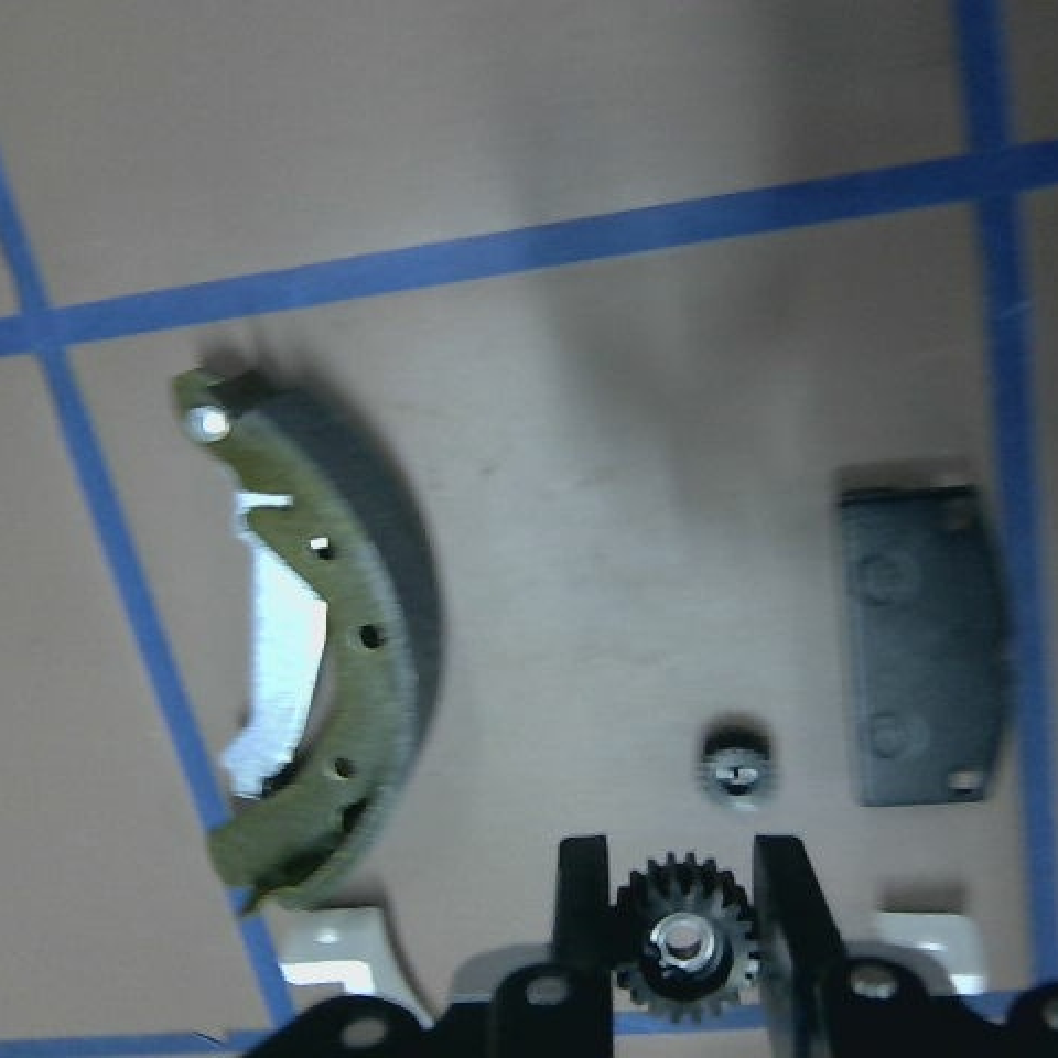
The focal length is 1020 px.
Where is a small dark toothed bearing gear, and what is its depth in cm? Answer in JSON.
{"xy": [686, 909], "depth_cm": 14.3}
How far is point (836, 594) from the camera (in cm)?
26.9
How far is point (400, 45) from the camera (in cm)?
23.5
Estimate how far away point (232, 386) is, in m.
0.247
